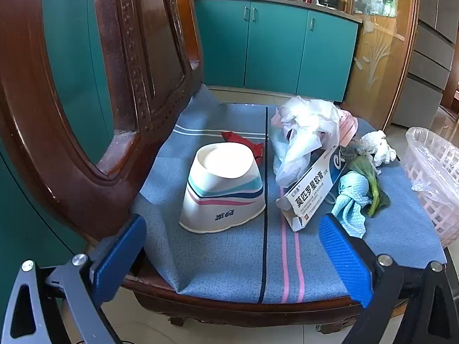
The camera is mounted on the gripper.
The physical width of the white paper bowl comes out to 7.2 cm.
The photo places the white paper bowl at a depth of 18.4 cm.
